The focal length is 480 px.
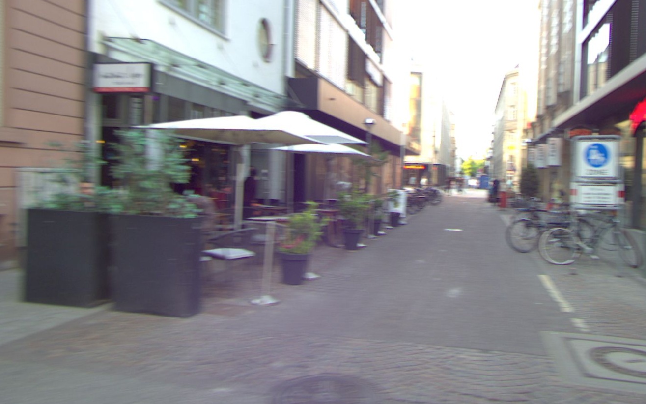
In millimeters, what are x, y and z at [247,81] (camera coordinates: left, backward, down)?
(2160, -14176, -3363)

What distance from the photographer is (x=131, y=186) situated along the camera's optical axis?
5.27 metres

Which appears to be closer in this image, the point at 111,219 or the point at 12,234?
the point at 111,219

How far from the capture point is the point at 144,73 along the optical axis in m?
8.24

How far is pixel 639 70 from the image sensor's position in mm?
10630

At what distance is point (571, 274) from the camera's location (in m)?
7.14

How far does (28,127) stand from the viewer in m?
7.45

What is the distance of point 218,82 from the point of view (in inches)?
493

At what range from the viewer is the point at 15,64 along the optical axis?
7224 millimetres

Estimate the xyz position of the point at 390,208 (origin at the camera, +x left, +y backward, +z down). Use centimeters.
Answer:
(-223, -1565, 20)

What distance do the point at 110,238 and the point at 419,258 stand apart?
5136 mm

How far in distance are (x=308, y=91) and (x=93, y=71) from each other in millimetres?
8645

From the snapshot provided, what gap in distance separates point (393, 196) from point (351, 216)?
6292 millimetres

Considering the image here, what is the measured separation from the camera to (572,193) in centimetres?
729

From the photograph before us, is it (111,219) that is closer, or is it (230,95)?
(111,219)

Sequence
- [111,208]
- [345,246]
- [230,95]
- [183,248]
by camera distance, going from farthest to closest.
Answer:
[230,95], [345,246], [111,208], [183,248]

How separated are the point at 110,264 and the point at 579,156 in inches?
271

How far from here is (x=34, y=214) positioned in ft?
18.2

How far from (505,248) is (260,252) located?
5.09 metres

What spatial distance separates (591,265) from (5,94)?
924 cm

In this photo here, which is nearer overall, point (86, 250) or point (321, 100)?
point (86, 250)

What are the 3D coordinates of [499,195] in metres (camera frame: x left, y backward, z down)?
(-9.32, -24.72, -0.31)

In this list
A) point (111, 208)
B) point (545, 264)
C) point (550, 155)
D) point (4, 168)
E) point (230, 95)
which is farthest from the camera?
point (550, 155)
